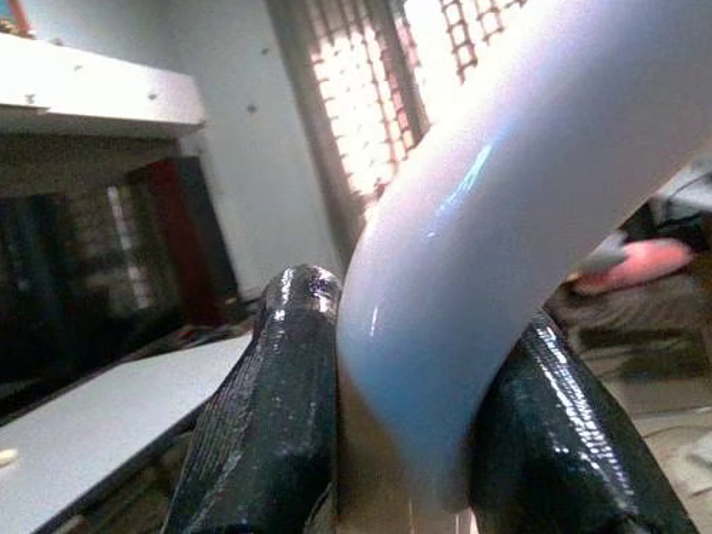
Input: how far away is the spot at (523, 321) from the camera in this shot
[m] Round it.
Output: About 0.06 meters
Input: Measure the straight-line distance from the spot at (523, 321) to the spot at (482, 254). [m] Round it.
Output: About 0.01 meters
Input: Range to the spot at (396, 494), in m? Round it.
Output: About 0.07 meters
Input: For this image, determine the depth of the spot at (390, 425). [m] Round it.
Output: About 0.07 meters
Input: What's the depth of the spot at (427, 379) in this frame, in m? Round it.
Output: About 0.06 meters
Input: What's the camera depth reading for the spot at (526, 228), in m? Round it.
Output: About 0.06 meters
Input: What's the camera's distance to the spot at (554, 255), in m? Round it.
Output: About 0.06 meters
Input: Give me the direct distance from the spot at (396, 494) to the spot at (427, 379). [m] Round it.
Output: About 0.02 meters
